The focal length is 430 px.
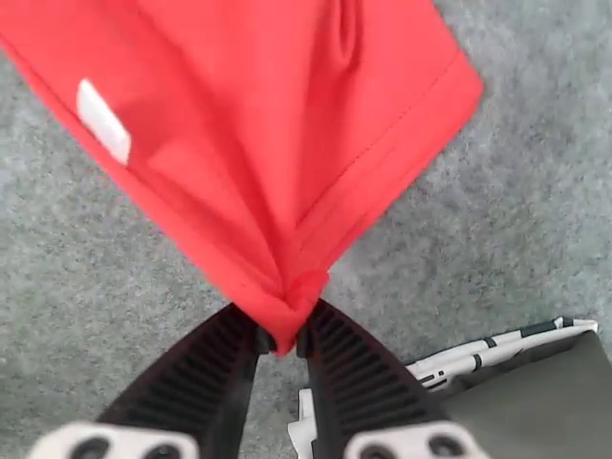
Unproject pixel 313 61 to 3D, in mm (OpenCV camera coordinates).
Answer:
(-1, -61, 155)

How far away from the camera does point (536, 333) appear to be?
231 millimetres

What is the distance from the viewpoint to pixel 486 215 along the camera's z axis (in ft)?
0.678

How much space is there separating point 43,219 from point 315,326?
0.425ft

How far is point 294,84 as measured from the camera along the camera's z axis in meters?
0.154

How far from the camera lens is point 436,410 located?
0.083 metres

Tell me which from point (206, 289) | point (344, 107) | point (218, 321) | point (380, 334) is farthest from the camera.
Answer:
point (380, 334)

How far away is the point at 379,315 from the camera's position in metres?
0.217

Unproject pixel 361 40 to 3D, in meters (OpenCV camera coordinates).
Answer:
(0.017, -0.071, 0.163)

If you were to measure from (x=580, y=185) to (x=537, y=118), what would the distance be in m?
0.044

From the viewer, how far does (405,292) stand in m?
0.215

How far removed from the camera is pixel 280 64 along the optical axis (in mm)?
153

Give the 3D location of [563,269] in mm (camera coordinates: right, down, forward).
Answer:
(130, 20, 226)

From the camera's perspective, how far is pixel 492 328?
23.2cm

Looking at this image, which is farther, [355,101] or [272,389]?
[272,389]

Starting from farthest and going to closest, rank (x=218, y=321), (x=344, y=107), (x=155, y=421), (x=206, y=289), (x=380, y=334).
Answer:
(x=380, y=334) → (x=206, y=289) → (x=344, y=107) → (x=218, y=321) → (x=155, y=421)

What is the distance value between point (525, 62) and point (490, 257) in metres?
0.091

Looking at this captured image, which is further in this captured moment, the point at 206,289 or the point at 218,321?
the point at 206,289

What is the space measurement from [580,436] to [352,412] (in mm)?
166

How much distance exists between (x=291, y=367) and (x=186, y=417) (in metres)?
0.143

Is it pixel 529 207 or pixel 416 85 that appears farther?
pixel 529 207

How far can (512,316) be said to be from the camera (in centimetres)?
23.2

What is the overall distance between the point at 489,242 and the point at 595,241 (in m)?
0.060
